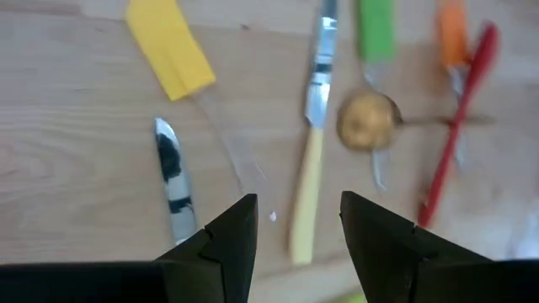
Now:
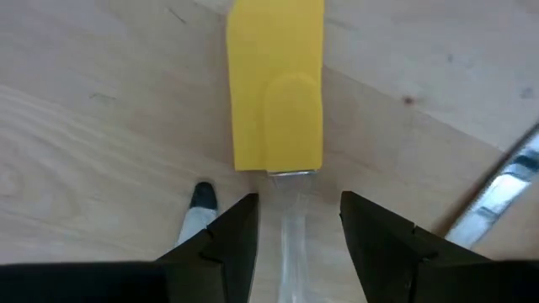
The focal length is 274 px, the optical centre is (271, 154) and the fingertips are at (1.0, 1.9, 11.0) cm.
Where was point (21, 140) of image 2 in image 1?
[35, 135]
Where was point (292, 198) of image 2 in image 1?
[213, 107]
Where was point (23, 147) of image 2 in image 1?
[38, 139]
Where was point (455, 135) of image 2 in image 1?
[281, 37]
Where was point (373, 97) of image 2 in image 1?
[225, 32]
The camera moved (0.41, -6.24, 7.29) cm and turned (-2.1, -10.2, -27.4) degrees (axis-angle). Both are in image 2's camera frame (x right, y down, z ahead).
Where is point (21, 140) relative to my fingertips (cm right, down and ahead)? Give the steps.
Match in image 1: (35, 135)
Lens distortion: small
Corrected for the turn = (35, 135) rotated by (2.1, 10.2, 27.4) degrees = (138, 43)
Parallax in x = 138 - 21 = 117 px
Pixels from centre = 138 - 271 = -133 px
Depth = (focal length * move right - pixels from centre * move ahead) / parallax = (274 * 0.41 - (-133) * 7.29) / 117 = (112.34 - (-969.57)) / 117 = 1081.91 / 117 = 9.2 cm
Right of the camera: about -8.6 cm
Down from the camera: about -0.5 cm
Offset = (right, down, depth) - fingertips = (-8.6, -0.5, 9.2) - (1.0, 1.9, 11.0) = (-9.6, -2.4, -1.8) cm
Between the fingers? no
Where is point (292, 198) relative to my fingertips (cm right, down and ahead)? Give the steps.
Match in image 1: (213, 107)
Lens distortion: small
Corrected for the turn = (213, 107) rotated by (2.1, 10.2, 27.4) degrees = (291, 88)
Parallax in y = 88 - 198 = -110 px
Pixels from centre = 88 - 154 = -66 px
Depth = (focal length * move down - pixels from centre * move ahead) / parallax = (274 * (-6.24) - (-66) * 7.29) / (-110) = (-1709.76 - (-481.14)) / (-110) = -1228.62 / (-110) = 11.2 cm
Right of the camera = (x - centre x) * depth / focal length = (292 - 271) * 11.2 / 274 = 0.9 cm
Down from the camera = (y - centre y) * depth / focal length = (198 - 154) * 11.2 / 274 = 1.8 cm
Offset = (right, down, depth) - fingertips = (0.9, 1.8, 11.2) - (1.0, 1.9, 11.0) = (-0.1, -0.1, 0.2) cm
Between the fingers? yes
